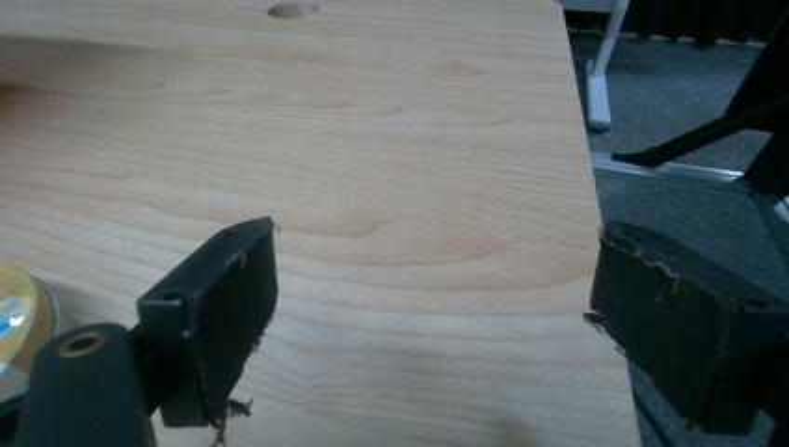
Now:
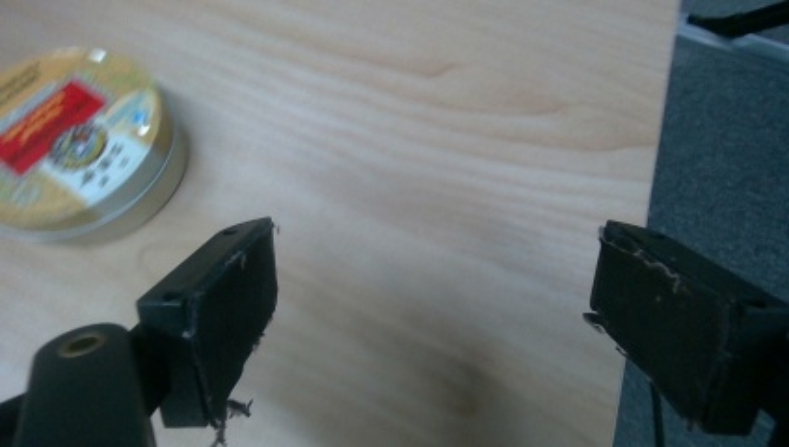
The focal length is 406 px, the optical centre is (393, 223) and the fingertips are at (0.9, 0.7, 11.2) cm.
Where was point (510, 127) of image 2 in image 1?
[451, 276]
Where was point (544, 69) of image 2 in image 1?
[475, 213]
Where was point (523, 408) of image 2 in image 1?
out of view
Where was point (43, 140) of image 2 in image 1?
out of view
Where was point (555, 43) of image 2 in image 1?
[481, 188]
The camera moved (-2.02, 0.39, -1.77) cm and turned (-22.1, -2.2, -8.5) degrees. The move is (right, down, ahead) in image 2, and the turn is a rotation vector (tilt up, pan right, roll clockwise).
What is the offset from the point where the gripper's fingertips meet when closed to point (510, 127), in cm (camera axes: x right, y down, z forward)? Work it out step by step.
In image 1: (451, 276)
Lens distortion: small
With the camera's turn undone = (451, 276) rotated by (22.1, 2.2, 8.5) degrees = (472, 127)
Disparity in x = 472 − 510 = -38 px
Pixels from centre = 472 − 393 = 79 px
Depth = (focal length × move right − pixels from centre × move ahead) / disparity = (406 × (-2.02) − 79 × (-1.77)) / (-38) = (-820.12 − (-139.83)) / (-38) = -680.29 / (-38) = 17.9 cm
Right of the camera = (x − centre x) × depth / focal length = (510 − 393) × 17.9 / 406 = 5.2 cm
Down from the camera = (y − centre y) × depth / focal length = (127 − 223) × 17.9 / 406 = -4.2 cm
From the fingertips = (right, down, depth) − fingertips = (5.2, -4.2, 17.9) − (0.9, 0.7, 11.2) = (4.3, -4.9, 6.7) cm
Between the fingers? no
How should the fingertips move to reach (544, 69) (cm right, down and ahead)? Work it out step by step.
In image 1: (475, 213)
Lens distortion: small
With the camera's turn undone = (475, 213) rotated by (22.1, 2.2, 8.5) degrees = (512, 61)
Disparity in x = 512 − 544 = -32 px
Pixels from centre = 512 − 393 = 119 px
Depth = (focal length × move right − pixels from centre × move ahead) / disparity = (406 × (-2.02) − 119 × (-1.77)) / (-32) = (-820.12 − (-210.63)) / (-32) = -609.49 / (-32) = 19.0 cm
Right of the camera = (x − centre x) × depth / focal length = (544 − 393) × 19.0 / 406 = 7.1 cm
Down from the camera = (y − centre y) × depth / focal length = (69 − 223) × 19.0 / 406 = -7.2 cm
From the fingertips = (right, down, depth) − fingertips = (7.1, -7.2, 19.0) − (0.9, 0.7, 11.2) = (6.2, -7.9, 7.8) cm
Between the fingers? no
